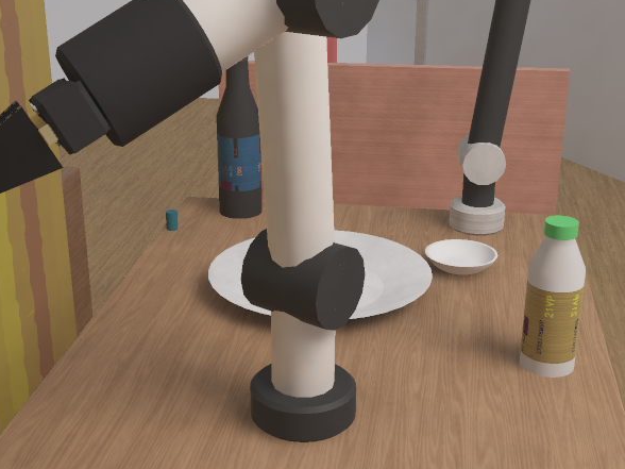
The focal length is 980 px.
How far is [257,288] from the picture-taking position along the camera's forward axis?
2.676 ft

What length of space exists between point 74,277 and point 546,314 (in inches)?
75.40

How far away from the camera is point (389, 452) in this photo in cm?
82.7

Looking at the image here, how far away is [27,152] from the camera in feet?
1.596

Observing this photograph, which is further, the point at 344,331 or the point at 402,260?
the point at 402,260

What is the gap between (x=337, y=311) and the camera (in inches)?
31.95

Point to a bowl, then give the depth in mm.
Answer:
(460, 255), 1212 mm

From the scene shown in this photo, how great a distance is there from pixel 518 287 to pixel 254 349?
0.334m

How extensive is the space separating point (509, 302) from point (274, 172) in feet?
1.434

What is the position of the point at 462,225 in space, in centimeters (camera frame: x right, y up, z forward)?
(19.7, 1.1, 128.8)

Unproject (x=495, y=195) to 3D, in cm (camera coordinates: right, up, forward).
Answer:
(30.4, 6.5, 163.7)

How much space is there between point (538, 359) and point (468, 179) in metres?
0.387

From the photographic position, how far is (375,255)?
1193 millimetres

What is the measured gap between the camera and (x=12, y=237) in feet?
4.268

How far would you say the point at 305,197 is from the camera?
76.8 cm

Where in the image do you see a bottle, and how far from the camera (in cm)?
(553, 301), 91.9 cm

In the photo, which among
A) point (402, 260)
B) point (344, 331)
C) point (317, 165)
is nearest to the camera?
point (317, 165)

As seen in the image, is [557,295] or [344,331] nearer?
[557,295]

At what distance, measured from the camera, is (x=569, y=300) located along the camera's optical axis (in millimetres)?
918
